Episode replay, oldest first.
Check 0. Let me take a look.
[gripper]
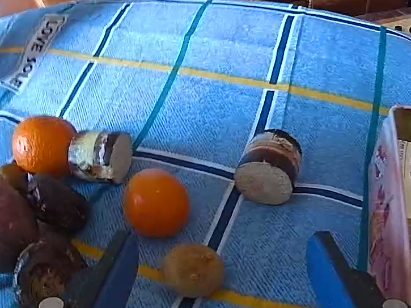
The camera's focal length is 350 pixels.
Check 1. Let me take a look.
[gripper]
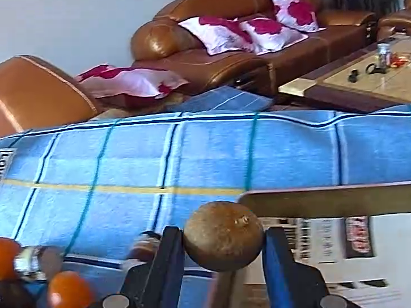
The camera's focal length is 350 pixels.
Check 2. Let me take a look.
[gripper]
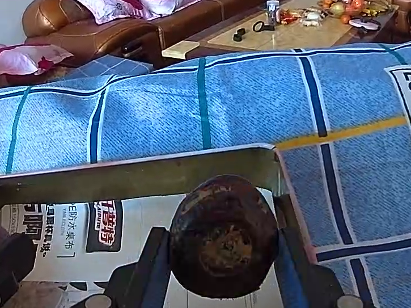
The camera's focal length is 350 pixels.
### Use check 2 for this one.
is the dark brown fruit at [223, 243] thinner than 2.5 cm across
Nope

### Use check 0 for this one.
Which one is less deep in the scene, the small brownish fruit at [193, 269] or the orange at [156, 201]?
small brownish fruit

